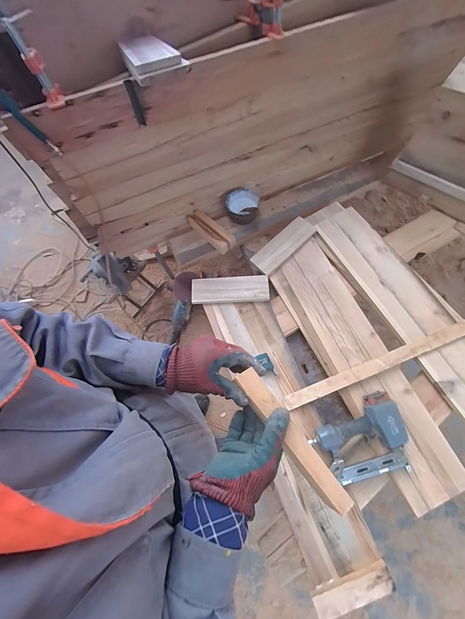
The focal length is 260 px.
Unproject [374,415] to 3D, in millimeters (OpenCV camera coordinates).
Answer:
(419, 314, 775)

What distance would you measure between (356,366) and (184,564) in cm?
76.3

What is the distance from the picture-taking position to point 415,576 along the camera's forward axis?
44.22 inches

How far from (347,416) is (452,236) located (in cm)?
84.5

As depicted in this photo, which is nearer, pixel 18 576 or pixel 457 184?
pixel 18 576

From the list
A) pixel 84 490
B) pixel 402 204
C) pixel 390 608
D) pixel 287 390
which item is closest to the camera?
pixel 84 490

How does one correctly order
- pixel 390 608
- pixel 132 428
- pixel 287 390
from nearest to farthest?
1. pixel 132 428
2. pixel 287 390
3. pixel 390 608

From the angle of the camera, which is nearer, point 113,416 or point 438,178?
point 113,416

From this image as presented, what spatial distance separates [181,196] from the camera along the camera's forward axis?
1.040 metres

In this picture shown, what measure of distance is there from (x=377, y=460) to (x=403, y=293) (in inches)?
22.21

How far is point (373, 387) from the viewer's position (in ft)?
2.823

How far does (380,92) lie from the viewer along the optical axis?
3.343ft

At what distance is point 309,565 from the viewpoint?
2.355 feet

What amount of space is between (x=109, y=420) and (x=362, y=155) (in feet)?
4.849

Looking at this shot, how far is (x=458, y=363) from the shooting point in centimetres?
86.4

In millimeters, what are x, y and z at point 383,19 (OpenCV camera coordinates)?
(473, -913, 822)

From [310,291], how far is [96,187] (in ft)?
2.719

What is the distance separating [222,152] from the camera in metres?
0.962

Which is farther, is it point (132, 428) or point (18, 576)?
point (132, 428)

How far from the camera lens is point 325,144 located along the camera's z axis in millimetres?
1107

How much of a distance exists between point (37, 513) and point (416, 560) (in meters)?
1.657

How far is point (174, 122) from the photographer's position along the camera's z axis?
2.704ft

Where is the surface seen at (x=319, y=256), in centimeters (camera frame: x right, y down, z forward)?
(34.2, -20.9, 103.0)
